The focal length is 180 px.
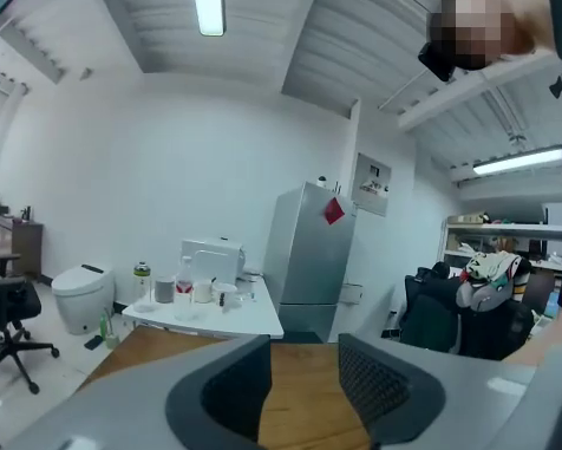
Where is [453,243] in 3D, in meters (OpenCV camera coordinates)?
(2.560, 0.191, 1.954)

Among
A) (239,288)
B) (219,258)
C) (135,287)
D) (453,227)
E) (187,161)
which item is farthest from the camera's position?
(453,227)

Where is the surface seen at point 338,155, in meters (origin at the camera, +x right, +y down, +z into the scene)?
(0.617, -0.787, 1.890)

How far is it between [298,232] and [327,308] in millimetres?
669

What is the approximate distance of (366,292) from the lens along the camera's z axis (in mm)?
1724

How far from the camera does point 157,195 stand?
1549mm

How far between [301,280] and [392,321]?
1.67 metres

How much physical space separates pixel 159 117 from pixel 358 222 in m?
2.31

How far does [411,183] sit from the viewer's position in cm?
189.9

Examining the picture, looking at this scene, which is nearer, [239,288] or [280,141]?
[239,288]

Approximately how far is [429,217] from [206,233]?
113.47 inches

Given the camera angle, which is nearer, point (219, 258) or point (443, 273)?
point (219, 258)

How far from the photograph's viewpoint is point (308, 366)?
17.51 inches

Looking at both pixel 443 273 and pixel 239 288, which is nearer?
pixel 239 288

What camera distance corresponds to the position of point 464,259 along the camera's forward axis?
178.1cm

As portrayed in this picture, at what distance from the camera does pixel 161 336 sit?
1.547 feet

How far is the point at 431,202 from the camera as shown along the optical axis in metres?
2.14

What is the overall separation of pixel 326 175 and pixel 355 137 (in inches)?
20.97

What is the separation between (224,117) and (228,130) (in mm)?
159

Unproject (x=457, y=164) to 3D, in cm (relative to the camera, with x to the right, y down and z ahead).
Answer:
(289.0, -114.4, 215.6)

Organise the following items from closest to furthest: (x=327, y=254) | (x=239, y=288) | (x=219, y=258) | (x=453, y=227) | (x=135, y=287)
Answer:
(x=135, y=287), (x=219, y=258), (x=239, y=288), (x=327, y=254), (x=453, y=227)

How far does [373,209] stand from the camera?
176.7 cm

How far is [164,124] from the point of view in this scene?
1579mm
